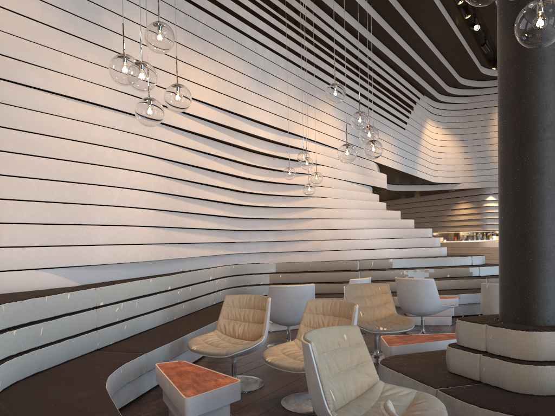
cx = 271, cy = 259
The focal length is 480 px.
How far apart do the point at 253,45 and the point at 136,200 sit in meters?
2.99

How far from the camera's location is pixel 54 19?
3.94 meters

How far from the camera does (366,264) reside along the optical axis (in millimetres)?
8138

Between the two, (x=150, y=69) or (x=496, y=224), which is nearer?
(x=150, y=69)

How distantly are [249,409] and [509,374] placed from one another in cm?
182

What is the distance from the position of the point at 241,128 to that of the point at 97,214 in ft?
8.45

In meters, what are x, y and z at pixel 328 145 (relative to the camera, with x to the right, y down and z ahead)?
(0.98, -1.97, 8.27)

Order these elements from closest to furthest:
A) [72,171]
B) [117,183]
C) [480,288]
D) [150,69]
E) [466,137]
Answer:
[150,69]
[72,171]
[117,183]
[480,288]
[466,137]

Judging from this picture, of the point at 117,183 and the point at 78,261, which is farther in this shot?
the point at 117,183

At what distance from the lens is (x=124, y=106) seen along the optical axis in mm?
4536

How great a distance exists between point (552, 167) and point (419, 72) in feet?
33.7

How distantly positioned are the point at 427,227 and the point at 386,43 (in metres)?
8.06

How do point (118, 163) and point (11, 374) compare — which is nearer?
point (11, 374)

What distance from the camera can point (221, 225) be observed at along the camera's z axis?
21.7 ft

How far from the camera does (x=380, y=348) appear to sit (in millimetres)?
5496

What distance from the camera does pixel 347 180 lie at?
28.8 ft

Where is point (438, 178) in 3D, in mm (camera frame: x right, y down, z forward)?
(4912, -2400, 14119)

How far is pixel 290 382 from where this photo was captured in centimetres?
426

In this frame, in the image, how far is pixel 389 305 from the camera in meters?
5.26

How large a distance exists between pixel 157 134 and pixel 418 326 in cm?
440

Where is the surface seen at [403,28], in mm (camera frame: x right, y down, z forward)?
(2720, -4773, 9880)

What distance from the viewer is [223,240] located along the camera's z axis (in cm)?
684

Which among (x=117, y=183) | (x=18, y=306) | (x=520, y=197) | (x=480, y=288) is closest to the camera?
(x=520, y=197)
